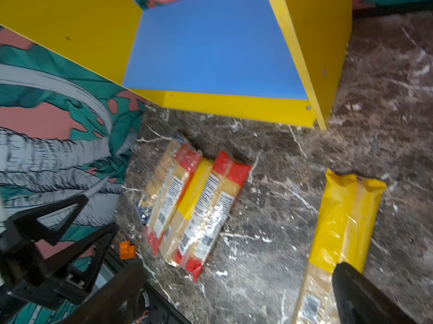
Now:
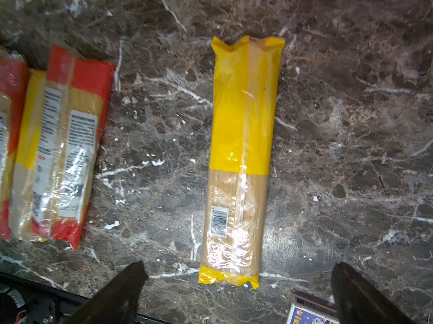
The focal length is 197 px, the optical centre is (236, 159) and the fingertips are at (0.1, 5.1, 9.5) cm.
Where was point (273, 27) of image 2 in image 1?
[377, 171]
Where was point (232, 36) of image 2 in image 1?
[342, 169]
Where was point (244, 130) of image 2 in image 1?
[343, 244]
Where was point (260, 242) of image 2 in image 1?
out of view
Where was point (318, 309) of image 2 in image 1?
out of view
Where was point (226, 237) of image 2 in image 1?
[314, 323]
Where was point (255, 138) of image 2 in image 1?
[352, 253]
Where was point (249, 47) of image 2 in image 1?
[356, 185]
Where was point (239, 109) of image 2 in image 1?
[342, 228]
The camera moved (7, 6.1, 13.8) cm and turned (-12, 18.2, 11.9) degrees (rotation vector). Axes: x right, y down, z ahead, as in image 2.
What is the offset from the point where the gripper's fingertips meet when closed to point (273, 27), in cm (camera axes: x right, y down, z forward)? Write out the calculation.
Match in image 1: (377, 171)
Lens distortion: small, but non-square pixels can throw off triangulation
Estimated depth ≈ 25.1 cm
Right of the camera ≈ 4.8 cm
Down from the camera ≈ -15.9 cm
Offset = (right, down, depth) - fingertips = (4.8, -15.9, 25.1) - (0.1, 5.1, 9.5) = (4.7, -21.0, 15.6) cm
Is that point where the fingertips would close? no
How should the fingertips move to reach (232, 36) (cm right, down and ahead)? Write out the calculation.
Match in image 1: (342, 169)
Lens distortion: small, but non-square pixels can throw off triangulation
Estimated depth ≈ 26.2 cm
Right of the camera ≈ -0.5 cm
Down from the camera ≈ -15.4 cm
Offset = (right, down, depth) - fingertips = (-0.5, -15.4, 26.2) - (0.1, 5.1, 9.5) = (-0.6, -20.5, 16.7) cm
Is that point where the fingertips would close? no
